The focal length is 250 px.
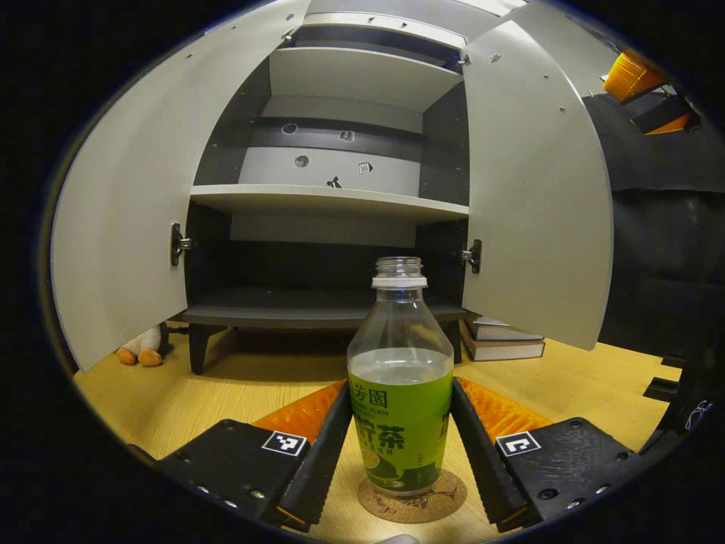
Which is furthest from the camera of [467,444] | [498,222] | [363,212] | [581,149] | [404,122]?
[404,122]

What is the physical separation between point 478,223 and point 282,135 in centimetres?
54.2

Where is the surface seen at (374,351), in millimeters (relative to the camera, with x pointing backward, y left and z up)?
(-111, -5, -44)

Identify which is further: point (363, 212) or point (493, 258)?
point (363, 212)

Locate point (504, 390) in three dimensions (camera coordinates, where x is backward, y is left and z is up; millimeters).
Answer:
(-300, -222, -224)

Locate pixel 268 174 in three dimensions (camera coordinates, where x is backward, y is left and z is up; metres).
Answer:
(-0.530, 0.246, 0.271)

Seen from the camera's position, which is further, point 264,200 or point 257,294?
point 257,294

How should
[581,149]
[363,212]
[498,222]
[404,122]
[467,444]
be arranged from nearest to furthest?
[467,444] < [581,149] < [498,222] < [363,212] < [404,122]

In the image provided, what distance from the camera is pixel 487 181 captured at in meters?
0.328

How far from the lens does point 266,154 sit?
0.518 meters

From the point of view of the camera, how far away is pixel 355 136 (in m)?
0.562

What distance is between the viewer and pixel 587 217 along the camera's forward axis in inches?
6.37

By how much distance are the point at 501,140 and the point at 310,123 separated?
19.31 inches

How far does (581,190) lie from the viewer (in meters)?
0.164

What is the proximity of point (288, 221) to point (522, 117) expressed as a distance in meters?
0.535

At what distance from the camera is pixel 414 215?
1.478 feet

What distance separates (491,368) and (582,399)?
0.202 metres

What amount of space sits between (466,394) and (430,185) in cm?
55.3

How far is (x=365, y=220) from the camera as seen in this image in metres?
0.576

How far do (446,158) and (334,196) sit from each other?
0.317 meters

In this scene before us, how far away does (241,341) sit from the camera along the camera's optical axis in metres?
0.485

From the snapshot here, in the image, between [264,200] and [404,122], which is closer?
[264,200]

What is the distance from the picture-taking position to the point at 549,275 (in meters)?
0.220
